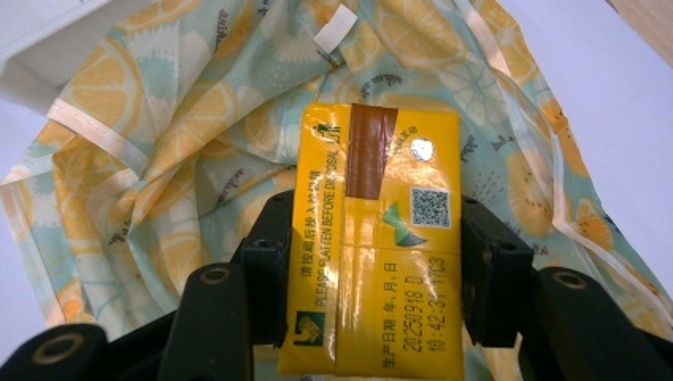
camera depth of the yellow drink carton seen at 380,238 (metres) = 0.080
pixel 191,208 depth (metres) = 0.146
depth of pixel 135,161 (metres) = 0.129
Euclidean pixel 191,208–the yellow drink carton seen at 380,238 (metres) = 0.098
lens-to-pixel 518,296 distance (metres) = 0.070
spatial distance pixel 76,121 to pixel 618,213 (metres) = 0.275
